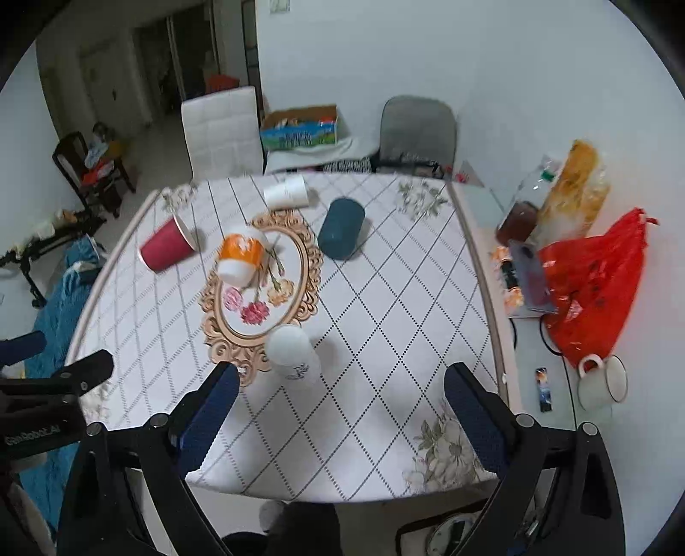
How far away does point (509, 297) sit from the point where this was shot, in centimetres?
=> 40.4
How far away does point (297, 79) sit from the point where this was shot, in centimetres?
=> 93.0
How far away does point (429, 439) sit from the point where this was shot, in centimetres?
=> 30.3
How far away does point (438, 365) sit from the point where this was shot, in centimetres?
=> 36.5
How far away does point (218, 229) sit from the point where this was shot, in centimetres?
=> 51.8
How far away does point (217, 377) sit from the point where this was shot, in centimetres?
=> 9.8
